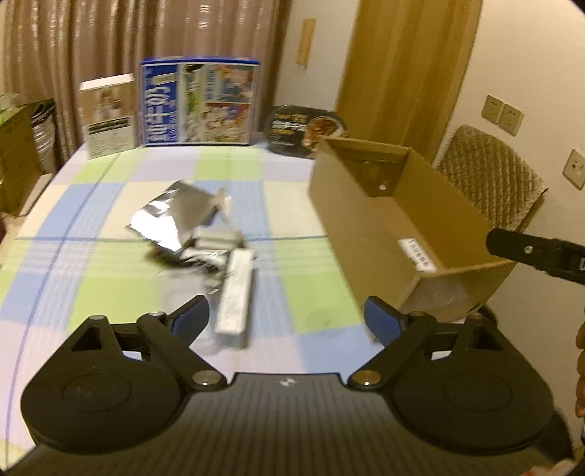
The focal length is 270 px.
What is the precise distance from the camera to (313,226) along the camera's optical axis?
18.82 inches

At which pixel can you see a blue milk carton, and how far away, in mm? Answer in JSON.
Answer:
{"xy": [199, 101], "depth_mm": 569}

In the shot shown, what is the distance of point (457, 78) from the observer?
75.8cm

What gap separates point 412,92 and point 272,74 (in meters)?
0.879

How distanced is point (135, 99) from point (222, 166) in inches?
11.01

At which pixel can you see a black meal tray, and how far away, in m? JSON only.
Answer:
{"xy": [305, 128], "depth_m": 0.643}

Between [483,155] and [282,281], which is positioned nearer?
[282,281]

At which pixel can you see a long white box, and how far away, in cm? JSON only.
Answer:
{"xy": [236, 293], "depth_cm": 29.8}

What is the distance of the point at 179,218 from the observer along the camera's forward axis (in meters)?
0.356

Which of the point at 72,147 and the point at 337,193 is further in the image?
the point at 72,147

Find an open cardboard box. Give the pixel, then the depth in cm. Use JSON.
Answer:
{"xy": [351, 205], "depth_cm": 36.0}

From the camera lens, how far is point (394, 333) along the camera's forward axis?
104 millimetres

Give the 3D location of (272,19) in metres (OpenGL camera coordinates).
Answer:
(-0.080, 1.132, -1.126)

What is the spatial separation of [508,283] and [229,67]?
1.045 metres

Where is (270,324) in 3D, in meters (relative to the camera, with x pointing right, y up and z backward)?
(-0.021, -0.110, -0.317)

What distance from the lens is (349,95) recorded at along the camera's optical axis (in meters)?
0.751

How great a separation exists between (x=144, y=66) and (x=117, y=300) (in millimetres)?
504

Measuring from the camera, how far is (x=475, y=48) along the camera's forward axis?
2.163ft

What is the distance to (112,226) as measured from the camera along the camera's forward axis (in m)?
0.391

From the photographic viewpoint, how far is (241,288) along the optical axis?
30.5 cm

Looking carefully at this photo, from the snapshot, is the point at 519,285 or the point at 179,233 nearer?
the point at 179,233

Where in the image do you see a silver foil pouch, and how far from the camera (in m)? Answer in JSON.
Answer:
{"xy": [172, 216], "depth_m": 0.351}
